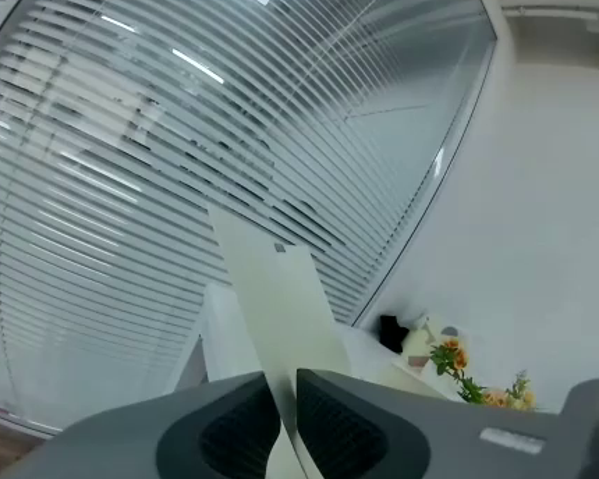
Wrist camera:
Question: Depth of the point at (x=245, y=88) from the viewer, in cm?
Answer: 32.4cm

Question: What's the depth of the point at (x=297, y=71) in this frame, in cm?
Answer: 35.5cm

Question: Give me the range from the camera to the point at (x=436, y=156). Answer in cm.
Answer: 66.4cm

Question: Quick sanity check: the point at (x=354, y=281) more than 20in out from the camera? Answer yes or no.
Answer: Yes

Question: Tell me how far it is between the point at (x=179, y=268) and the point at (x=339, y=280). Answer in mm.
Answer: 420mm

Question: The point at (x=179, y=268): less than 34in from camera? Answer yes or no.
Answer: Yes

